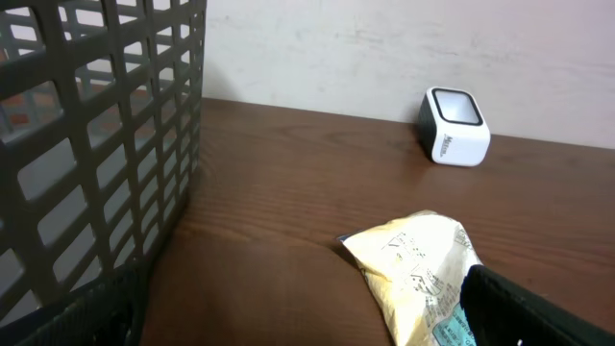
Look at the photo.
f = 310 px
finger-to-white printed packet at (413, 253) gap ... 194 mm
